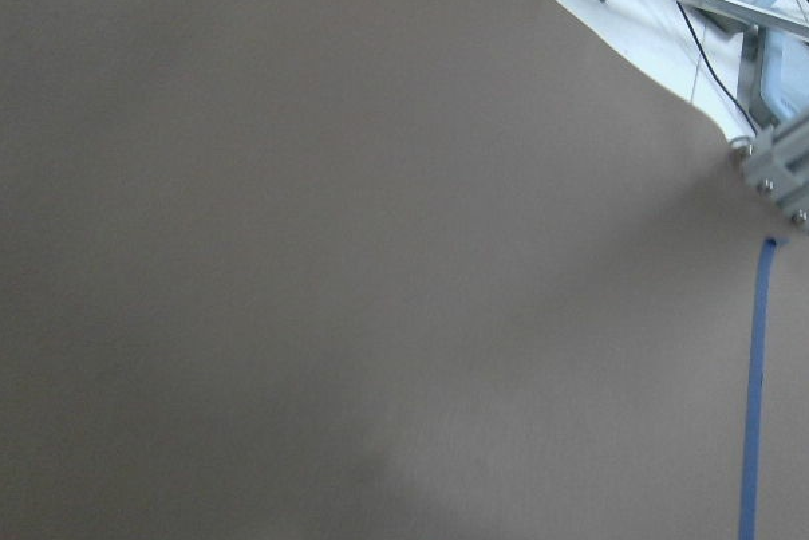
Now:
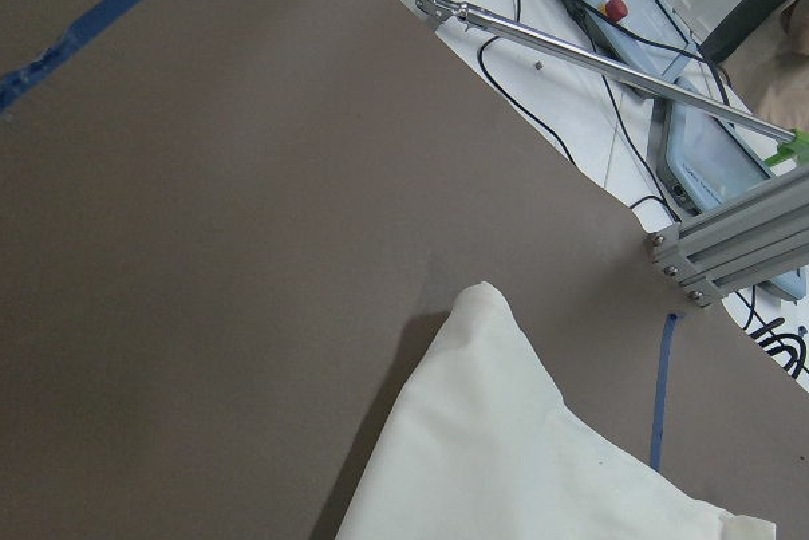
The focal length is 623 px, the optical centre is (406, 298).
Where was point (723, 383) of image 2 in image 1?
out of view
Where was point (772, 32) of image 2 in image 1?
out of view
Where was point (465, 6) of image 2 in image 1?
out of view
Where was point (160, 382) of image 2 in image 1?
out of view
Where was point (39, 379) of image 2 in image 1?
out of view
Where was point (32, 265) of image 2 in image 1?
out of view
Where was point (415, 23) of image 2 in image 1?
out of view
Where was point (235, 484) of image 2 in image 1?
out of view
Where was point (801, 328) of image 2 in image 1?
out of view
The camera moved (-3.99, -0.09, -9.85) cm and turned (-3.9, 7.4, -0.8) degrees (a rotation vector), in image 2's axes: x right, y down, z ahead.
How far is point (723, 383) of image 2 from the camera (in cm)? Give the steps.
Match in image 1: out of view, so can't triangulate
Depth ≈ 48.5 cm
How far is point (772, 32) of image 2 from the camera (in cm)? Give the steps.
Match in image 1: out of view, so can't triangulate
Depth ≈ 132.2 cm
